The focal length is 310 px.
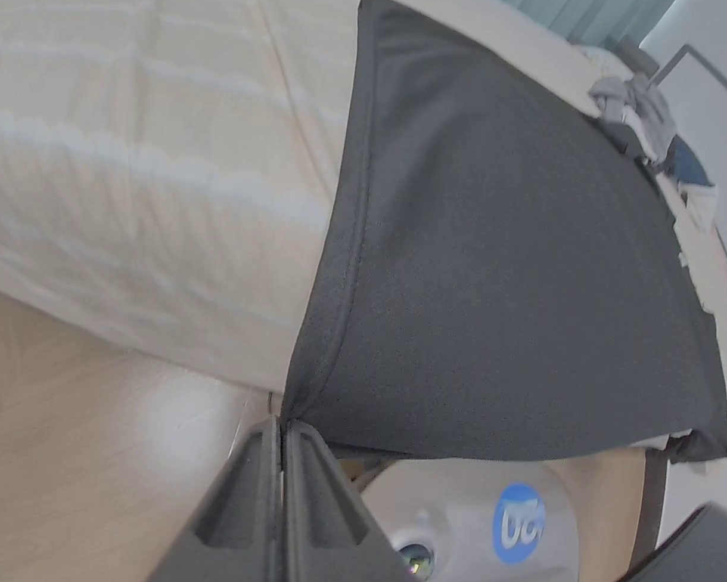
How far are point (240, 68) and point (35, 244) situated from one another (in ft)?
0.643

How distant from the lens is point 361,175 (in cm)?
16.1

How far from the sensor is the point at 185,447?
412 millimetres

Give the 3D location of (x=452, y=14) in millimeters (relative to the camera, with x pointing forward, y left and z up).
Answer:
(411, -180, 450)

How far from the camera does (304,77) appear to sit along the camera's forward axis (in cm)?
17.5

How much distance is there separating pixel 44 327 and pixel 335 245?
56.1cm

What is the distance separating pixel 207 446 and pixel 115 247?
0.418 m

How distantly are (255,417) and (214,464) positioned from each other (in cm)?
10.6

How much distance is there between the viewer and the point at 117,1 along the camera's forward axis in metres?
0.143

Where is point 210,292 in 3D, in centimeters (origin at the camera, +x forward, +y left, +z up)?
(16.5, 8.8, -0.2)

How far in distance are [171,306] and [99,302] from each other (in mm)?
93

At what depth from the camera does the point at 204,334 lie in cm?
22.0

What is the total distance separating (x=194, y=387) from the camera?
1.460 feet

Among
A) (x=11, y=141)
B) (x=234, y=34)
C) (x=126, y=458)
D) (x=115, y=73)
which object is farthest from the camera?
(x=126, y=458)

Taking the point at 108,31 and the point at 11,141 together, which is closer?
the point at 11,141

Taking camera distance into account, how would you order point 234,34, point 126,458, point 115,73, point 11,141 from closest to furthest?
1. point 11,141
2. point 115,73
3. point 234,34
4. point 126,458

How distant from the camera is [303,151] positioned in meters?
0.153

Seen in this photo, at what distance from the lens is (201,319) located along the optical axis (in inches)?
7.72

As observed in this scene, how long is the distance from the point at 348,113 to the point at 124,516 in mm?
610

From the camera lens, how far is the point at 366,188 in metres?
0.161

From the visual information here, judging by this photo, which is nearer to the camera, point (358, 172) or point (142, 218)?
point (142, 218)

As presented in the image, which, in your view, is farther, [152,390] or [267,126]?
[152,390]

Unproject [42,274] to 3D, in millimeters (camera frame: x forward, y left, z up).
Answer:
(175, 276, 10)
